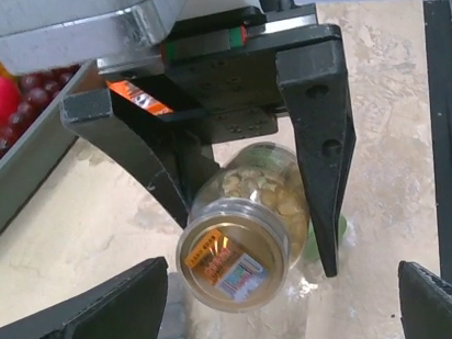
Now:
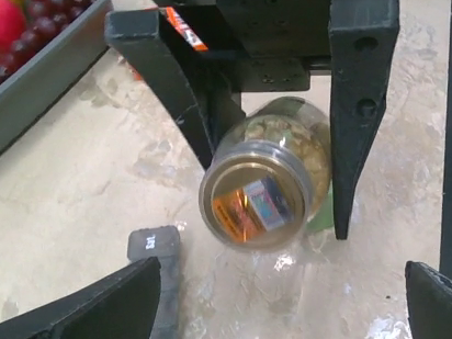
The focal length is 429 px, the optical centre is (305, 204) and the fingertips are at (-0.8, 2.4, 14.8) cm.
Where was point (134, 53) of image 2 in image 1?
[92, 133]
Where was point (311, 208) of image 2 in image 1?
[291, 254]
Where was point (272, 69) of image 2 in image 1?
[237, 120]
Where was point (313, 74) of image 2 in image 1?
[279, 116]
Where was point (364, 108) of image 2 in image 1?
[330, 148]
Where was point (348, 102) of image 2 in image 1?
[313, 146]
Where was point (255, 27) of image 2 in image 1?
[209, 88]
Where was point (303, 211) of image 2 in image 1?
[282, 260]
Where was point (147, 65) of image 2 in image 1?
[107, 142]
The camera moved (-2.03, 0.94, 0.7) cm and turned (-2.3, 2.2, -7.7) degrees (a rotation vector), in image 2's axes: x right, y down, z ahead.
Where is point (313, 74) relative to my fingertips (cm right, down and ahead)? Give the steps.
In image 1: (279, 116)
Lens distortion: small
Without the rotation = (279, 116) rotated by (2.3, -2.2, 7.7) degrees = (276, 94)
Parallax in x = 276 - 313 = -37 px
Pixels from centre = 276 - 305 = -29 px
Depth = (focal length * move right - pixels from centre * move ahead) / parallax = (429 * (-2.03) - (-29) * 0.7) / (-37) = (-870.87 - (-20.3)) / (-37) = -850.57 / (-37) = 23.0 cm
Right of the camera = (x - centre x) * depth / focal length = (313 - 305) * 23.0 / 429 = 0.4 cm
Down from the camera = (y - centre y) * depth / focal length = (74 - 204) * 23.0 / 429 = -7.0 cm
Offset = (right, down, depth) - fingertips = (0.4, -7.0, 23.0) - (-0.8, 2.4, 14.8) = (1.2, -9.4, 8.2) cm
If I closed now, would that point be between the fingertips? no
